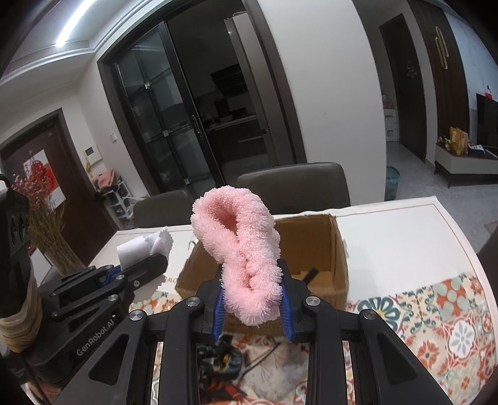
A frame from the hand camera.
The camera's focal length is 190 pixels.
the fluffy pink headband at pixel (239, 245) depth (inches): 4.0
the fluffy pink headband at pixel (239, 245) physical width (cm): 3.6
